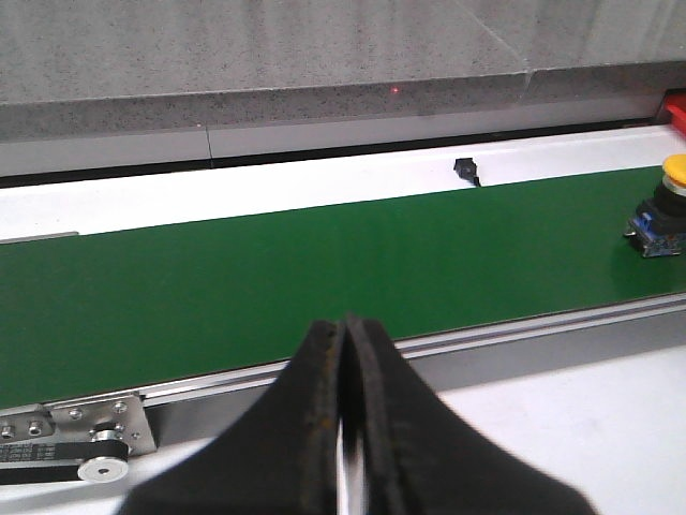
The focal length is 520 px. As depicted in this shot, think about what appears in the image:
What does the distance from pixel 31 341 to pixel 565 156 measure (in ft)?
1.922

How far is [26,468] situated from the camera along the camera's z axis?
0.305m

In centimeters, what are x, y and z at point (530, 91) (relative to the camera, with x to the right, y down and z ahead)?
(21.9, -16.7, 62.2)

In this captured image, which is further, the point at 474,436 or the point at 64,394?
the point at 64,394

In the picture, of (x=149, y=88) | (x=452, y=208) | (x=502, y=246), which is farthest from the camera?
(x=149, y=88)

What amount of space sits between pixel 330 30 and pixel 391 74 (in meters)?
0.148

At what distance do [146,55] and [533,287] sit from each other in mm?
488

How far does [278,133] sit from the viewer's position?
60.3 centimetres

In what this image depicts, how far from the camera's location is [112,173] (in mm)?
592

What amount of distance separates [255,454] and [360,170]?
1.840 ft

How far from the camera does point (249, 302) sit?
366mm

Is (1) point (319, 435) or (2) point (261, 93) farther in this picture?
(2) point (261, 93)

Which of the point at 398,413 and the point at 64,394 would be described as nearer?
the point at 398,413

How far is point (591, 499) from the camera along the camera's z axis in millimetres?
339

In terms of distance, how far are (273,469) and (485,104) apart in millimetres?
624

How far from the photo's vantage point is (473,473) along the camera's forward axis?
6.1 cm

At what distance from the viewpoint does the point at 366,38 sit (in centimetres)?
66.8

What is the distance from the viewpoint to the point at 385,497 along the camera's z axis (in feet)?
0.206

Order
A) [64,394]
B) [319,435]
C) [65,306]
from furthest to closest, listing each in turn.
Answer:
[65,306] > [64,394] > [319,435]

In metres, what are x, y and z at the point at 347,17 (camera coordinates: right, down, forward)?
(0.005, -0.295, 0.722)

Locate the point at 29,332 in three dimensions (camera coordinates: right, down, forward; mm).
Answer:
(-203, 63, 343)

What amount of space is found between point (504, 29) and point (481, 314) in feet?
1.600

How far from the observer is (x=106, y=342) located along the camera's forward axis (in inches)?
13.30
